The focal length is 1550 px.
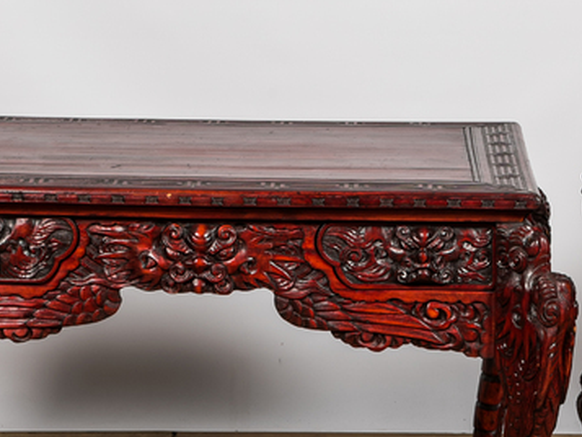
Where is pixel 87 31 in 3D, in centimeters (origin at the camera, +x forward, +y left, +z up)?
(390, 50, 46)

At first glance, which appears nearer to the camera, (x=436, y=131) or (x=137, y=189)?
(x=137, y=189)

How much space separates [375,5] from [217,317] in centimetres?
89

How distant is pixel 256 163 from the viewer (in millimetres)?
2746

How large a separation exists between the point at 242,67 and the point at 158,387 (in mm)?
843

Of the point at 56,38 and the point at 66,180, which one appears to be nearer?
the point at 66,180

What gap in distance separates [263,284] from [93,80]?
145 centimetres

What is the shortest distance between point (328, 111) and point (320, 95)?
0.05 meters

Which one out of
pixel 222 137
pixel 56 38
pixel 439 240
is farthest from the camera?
pixel 56 38

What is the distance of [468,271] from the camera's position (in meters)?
2.56

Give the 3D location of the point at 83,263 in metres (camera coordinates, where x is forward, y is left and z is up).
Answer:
(2.60, 0.34, -0.07)

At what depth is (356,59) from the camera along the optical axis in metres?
3.88

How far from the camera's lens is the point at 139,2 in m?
3.88

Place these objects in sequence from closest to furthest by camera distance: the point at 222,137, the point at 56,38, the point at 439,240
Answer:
the point at 439,240 → the point at 222,137 → the point at 56,38

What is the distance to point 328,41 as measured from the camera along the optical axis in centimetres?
388

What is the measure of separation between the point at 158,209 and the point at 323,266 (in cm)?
28

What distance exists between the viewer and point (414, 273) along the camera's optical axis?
257 centimetres

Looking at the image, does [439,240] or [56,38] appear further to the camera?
[56,38]

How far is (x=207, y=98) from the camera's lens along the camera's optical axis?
392 cm

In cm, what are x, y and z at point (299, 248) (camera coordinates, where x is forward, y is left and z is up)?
(258, -1, -5)

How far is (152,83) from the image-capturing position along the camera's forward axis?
3.91 metres

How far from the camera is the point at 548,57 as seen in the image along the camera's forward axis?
3.85m

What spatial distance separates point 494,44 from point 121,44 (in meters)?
0.93
